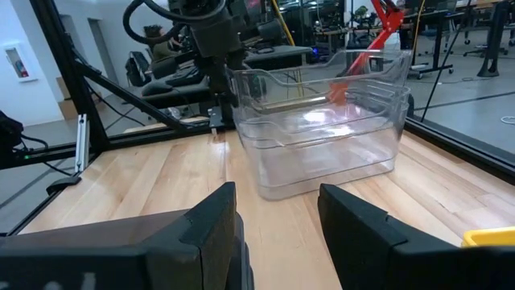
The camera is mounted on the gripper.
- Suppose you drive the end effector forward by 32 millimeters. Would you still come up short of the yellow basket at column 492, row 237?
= Yes
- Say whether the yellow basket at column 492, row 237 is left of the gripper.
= No
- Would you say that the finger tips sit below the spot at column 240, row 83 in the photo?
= Yes
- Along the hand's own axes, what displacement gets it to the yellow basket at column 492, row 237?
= Right 167 millimeters, down 77 millimeters and forward 63 millimeters
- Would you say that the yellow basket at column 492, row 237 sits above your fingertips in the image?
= No
